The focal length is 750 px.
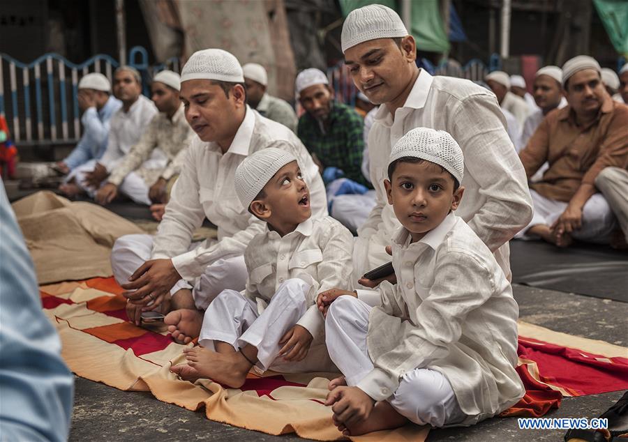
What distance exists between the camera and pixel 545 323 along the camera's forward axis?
348 centimetres

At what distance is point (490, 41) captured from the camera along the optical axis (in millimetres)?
15820

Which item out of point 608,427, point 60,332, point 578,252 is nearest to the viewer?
point 608,427

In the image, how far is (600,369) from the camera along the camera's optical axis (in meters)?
2.78

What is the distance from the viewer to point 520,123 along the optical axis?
9.53 metres

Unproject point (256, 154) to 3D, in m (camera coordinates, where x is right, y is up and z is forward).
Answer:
(-0.22, 0.26, 2.90)

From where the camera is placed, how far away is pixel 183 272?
132 inches

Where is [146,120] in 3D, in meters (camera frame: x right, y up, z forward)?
(-1.69, 1.01, 7.58)

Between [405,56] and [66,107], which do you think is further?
[66,107]

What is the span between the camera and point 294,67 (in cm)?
1059

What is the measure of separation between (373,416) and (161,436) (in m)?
0.66

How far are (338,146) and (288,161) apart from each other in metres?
3.30

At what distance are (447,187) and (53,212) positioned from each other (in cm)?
372

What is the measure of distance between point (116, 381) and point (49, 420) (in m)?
1.97

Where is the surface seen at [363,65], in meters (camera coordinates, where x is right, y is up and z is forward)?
(0.19, 0.60, 2.88)

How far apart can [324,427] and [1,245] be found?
161cm

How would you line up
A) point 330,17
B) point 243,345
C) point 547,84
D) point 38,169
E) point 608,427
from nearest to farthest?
point 608,427, point 243,345, point 547,84, point 38,169, point 330,17

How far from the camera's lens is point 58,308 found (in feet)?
12.4

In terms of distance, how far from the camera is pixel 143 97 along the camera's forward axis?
7.83 meters

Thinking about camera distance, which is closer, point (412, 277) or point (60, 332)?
point (412, 277)

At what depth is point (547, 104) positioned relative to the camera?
719 centimetres

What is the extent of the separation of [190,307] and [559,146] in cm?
335

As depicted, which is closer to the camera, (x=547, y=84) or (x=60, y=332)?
(x=60, y=332)
